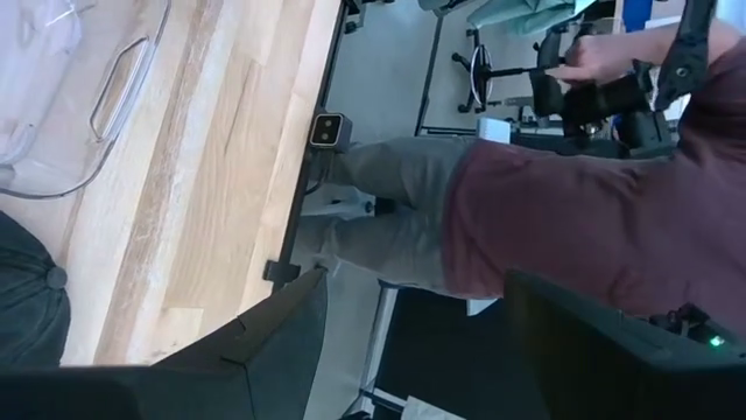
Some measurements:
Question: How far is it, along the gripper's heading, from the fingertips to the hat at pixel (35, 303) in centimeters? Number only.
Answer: 13.6

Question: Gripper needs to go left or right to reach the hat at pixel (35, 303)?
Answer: left

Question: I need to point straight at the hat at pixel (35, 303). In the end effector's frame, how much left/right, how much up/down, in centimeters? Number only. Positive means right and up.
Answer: (-25.8, -9.9)

